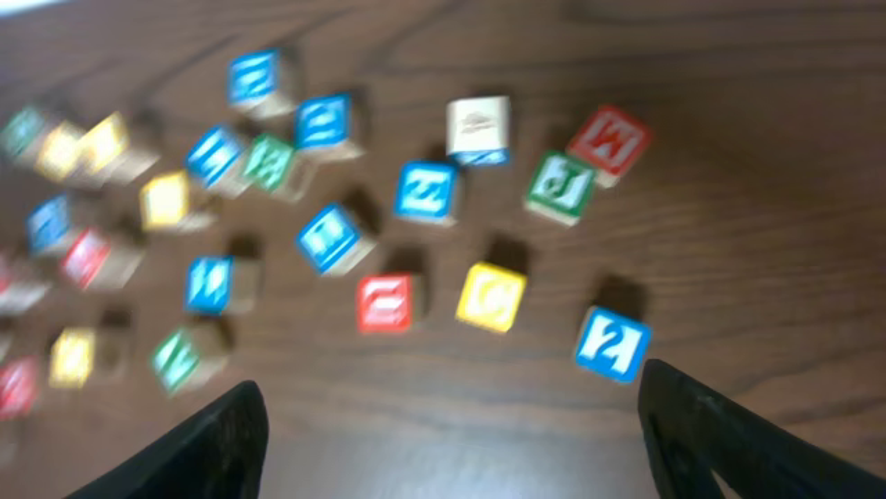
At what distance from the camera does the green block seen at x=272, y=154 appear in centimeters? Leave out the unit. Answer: 28.3
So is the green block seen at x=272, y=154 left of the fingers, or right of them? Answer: left
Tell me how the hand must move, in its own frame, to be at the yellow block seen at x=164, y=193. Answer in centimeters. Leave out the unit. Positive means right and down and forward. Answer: (-18.6, 2.1, 21.5)
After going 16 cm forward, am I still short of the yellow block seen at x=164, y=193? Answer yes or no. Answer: Yes
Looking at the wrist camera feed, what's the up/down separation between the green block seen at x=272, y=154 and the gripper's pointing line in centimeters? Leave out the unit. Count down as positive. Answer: -0.7
